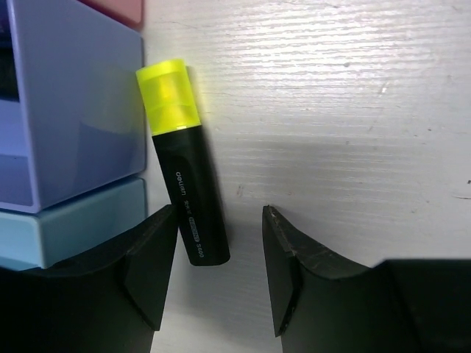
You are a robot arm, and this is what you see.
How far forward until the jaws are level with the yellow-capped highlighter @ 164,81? approx. 3.8cm
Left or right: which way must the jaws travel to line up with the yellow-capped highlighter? left
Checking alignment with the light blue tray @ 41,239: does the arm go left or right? left
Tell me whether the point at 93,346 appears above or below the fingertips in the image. below
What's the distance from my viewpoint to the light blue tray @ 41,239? approx. 9.7cm
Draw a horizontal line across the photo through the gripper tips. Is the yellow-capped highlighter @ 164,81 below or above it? above
